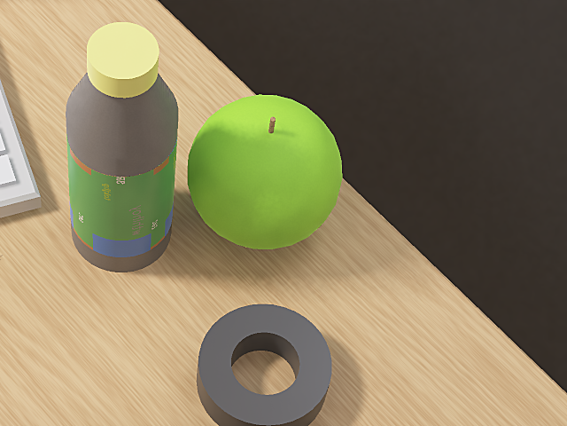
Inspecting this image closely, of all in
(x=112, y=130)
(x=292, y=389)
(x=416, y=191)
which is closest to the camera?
(x=112, y=130)

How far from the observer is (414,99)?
135.6 centimetres

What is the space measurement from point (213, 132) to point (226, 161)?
0.063 ft

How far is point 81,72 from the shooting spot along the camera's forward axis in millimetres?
789

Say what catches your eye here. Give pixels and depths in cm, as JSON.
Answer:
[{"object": "bottle", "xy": [121, 152], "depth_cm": 64.1}]

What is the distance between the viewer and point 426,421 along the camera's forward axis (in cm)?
70.2

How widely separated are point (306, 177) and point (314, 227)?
0.031 metres

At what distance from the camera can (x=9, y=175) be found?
73.1 centimetres

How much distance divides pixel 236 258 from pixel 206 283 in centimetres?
2.1

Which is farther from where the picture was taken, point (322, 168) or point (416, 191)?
point (416, 191)

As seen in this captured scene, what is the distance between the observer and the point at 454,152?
135.3 cm

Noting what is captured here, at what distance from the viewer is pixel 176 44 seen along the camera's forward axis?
0.805 m

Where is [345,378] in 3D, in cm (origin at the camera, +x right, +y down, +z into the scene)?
(3.0, 7.9, 71.0)

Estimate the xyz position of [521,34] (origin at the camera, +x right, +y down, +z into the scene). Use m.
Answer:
(0.189, -0.142, 1.182)

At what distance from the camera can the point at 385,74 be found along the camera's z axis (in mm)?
1369

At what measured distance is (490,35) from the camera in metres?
1.213

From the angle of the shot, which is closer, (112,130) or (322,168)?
(112,130)
